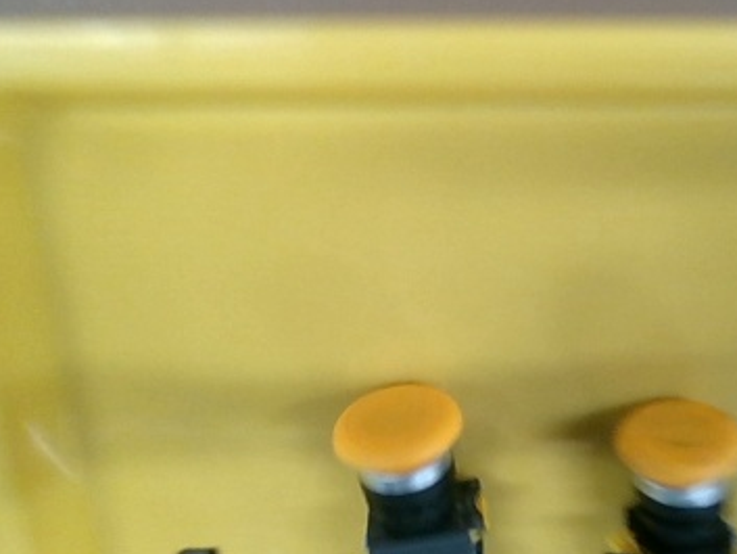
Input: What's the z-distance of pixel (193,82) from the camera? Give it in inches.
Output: about 8.2 inches
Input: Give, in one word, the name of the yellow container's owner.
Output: Unknown
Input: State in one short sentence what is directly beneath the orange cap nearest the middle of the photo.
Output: A shiny silver ring is directly beneath the orange cap, above a black body.
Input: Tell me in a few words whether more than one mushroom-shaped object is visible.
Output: Yes, two are visible.
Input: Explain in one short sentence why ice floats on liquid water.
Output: Ice floats because it is less dense than liquid water.
